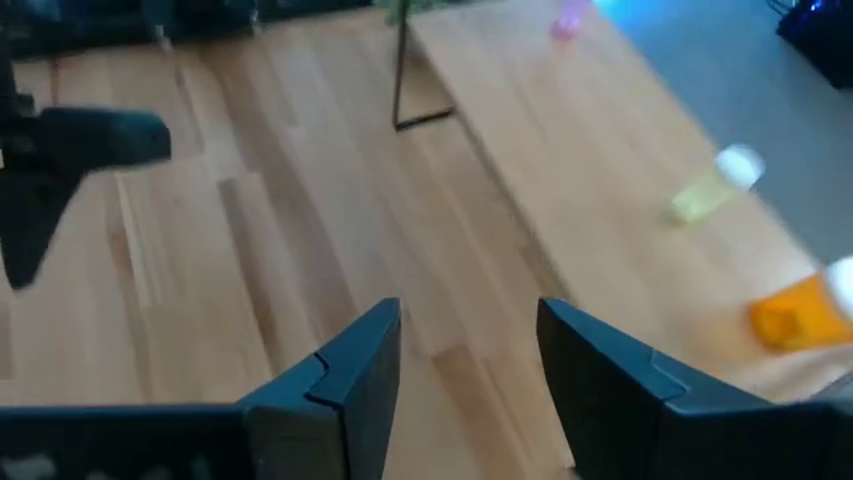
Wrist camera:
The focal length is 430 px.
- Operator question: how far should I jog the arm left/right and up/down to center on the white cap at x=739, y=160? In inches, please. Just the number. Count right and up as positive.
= (7.1, 0.3)
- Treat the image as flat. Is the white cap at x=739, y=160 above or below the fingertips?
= above
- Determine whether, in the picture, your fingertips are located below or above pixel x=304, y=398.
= above
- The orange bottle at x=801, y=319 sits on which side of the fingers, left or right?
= right
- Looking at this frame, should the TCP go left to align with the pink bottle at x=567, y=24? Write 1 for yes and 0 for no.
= 0
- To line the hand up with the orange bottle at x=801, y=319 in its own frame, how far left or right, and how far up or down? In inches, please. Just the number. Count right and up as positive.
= (8.3, -3.1)
